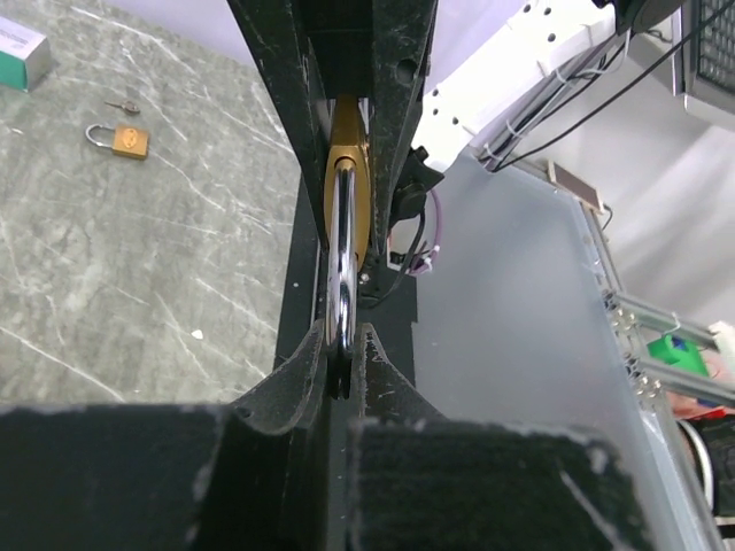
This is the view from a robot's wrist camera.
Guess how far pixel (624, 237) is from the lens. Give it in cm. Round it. ~116 centimeters
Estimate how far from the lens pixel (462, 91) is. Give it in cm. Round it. ~41 centimeters
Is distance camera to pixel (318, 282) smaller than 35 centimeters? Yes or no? No
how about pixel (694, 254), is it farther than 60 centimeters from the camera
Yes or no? Yes
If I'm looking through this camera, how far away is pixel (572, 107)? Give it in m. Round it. ~0.77 meters
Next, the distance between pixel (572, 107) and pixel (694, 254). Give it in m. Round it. ~0.76 meters
